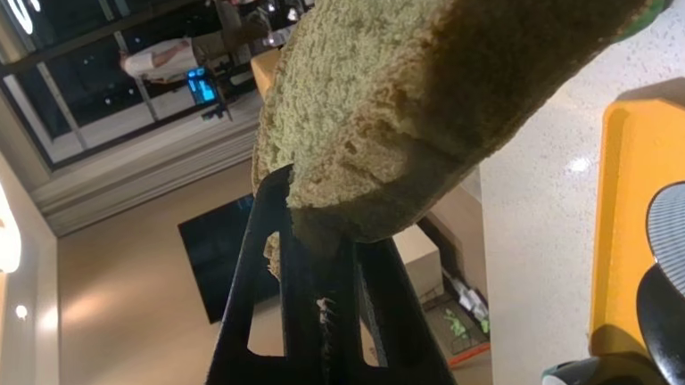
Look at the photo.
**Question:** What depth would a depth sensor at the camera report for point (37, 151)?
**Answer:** 15.1 feet

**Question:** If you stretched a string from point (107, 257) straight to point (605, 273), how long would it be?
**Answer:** 14.9 feet

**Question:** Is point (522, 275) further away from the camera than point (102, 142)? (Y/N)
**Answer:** N

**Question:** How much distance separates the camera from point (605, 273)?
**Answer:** 2.2 feet

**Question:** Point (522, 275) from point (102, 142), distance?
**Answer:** 15.7 feet

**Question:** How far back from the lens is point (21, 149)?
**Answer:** 14.9 feet

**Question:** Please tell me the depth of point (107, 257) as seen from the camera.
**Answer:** 15.0 feet

